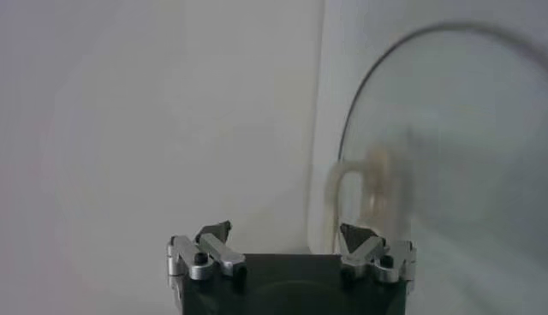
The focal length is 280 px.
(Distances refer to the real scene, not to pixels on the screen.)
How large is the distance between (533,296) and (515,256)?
0.061ft

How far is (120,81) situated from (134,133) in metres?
0.082

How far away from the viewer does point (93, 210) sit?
0.481 m

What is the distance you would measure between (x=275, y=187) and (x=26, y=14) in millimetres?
446

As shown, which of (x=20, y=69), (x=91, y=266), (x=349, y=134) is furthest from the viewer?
(x=91, y=266)

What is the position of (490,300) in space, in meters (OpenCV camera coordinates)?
(0.123, 0.081, 0.159)

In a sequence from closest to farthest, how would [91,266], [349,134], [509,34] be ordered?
[509,34]
[349,134]
[91,266]

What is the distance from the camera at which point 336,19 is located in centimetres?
37.8

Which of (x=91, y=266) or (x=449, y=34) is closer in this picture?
(x=449, y=34)

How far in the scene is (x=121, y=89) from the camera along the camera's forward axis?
0.432 metres

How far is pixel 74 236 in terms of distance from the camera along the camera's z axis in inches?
19.27

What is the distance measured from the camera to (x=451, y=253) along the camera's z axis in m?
0.185

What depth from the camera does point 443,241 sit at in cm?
19.2

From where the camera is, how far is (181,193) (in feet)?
1.622

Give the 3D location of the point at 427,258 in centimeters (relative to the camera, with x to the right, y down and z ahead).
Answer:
(11.3, 7.3, 20.7)

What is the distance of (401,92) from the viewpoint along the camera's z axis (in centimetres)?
23.5

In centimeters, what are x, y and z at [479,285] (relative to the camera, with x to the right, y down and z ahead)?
(12.2, 7.5, 16.6)

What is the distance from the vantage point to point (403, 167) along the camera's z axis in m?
0.233

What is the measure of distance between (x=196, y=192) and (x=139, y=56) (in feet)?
0.773

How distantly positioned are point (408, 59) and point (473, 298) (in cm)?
17.5

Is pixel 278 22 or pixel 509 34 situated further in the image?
pixel 278 22

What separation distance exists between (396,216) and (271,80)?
0.992ft

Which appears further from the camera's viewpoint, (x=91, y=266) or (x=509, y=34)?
(x=91, y=266)
